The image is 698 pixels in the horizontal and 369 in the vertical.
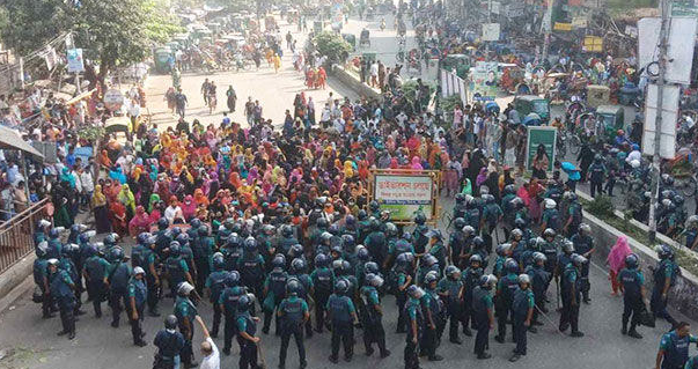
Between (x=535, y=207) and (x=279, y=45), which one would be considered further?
(x=279, y=45)

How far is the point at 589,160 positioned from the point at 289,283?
39.1 ft

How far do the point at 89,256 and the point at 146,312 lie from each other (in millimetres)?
1323

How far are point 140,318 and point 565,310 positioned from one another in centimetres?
631

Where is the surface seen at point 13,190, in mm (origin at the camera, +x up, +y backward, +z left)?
(-122, -16771, 7054)

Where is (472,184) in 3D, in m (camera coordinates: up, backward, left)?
(0.00, -18.73, -2.95)

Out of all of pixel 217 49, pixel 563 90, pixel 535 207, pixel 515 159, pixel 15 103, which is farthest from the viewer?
pixel 217 49

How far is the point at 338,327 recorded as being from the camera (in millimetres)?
10863

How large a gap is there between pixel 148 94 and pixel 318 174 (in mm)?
22204

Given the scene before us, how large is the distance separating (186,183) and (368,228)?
5262 millimetres

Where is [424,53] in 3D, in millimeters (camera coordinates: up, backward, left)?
(7438, -44768, -4284)

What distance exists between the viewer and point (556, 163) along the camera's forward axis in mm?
20995

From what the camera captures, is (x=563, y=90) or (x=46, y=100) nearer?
(x=46, y=100)

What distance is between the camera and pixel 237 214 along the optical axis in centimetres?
1490

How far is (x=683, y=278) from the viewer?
1225cm

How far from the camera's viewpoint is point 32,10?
28.2 metres

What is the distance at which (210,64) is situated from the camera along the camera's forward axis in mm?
44093

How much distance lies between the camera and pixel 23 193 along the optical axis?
55.6 ft

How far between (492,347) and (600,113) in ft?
43.9

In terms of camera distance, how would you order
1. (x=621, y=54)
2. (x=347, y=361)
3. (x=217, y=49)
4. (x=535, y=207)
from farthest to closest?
1. (x=217, y=49)
2. (x=621, y=54)
3. (x=535, y=207)
4. (x=347, y=361)

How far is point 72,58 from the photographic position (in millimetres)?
25244

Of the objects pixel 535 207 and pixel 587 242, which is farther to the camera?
pixel 535 207

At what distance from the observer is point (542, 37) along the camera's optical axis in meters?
45.9
